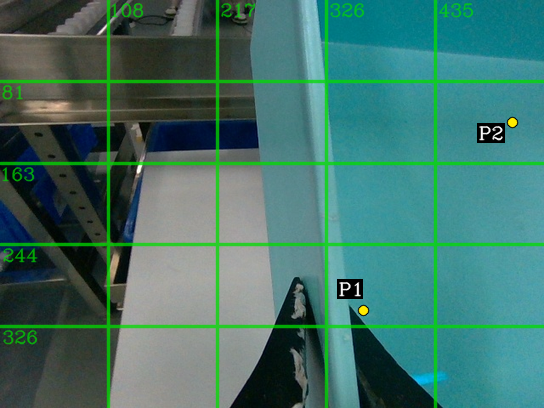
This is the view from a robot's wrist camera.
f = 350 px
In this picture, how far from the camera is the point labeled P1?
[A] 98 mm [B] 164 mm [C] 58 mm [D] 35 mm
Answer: [B] 164 mm
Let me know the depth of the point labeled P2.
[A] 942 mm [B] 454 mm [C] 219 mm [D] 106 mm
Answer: [C] 219 mm
